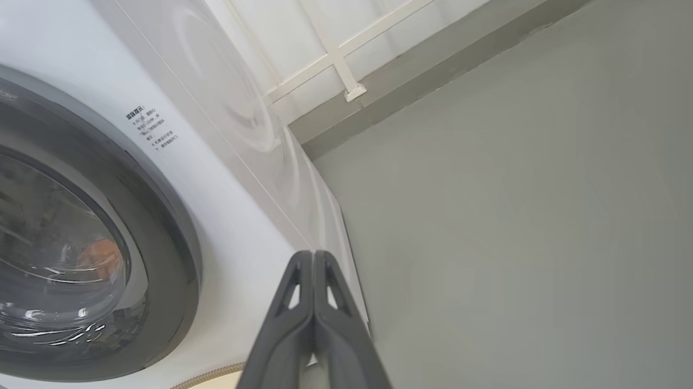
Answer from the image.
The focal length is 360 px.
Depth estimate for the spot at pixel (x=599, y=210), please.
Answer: around 61.4 cm
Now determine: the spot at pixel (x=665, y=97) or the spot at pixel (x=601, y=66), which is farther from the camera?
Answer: the spot at pixel (x=601, y=66)
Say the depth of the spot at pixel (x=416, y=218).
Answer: around 80.3 cm
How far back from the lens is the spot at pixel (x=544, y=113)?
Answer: around 87.2 cm
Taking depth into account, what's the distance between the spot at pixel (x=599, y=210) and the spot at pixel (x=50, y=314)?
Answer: around 87.4 cm
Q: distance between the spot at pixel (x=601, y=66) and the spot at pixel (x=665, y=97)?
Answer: around 20.2 cm
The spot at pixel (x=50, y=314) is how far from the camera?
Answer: around 48.4 cm
